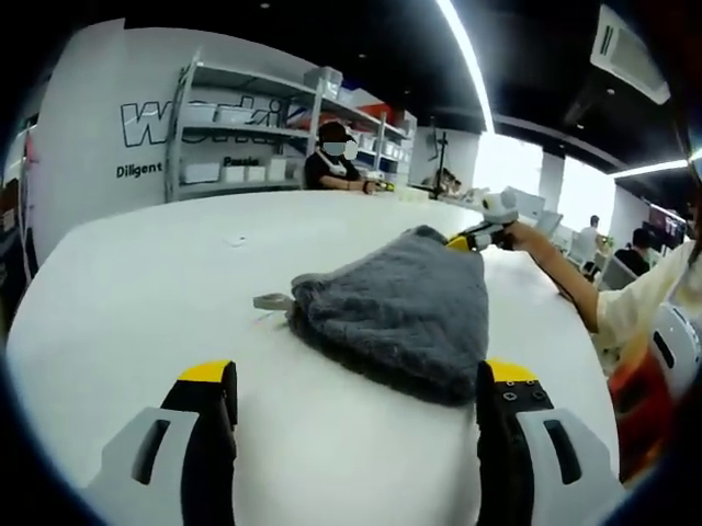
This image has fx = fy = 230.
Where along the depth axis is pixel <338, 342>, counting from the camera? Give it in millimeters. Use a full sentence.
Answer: Pixel <338, 342> is at a depth of 176 millimeters.
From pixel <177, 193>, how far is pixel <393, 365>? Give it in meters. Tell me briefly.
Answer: Straight-line distance, pixel <177, 193> to pixel <393, 365>: 2.05 meters.
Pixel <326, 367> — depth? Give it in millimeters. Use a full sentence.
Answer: Pixel <326, 367> is at a depth of 158 millimeters.
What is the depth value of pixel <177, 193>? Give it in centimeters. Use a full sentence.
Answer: From the lens, pixel <177, 193> is about 143 centimeters away.
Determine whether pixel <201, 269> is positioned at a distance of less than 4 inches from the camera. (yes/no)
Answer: No.
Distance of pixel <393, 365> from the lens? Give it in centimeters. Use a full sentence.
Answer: The distance from the camera to pixel <393, 365> is 16 centimeters.
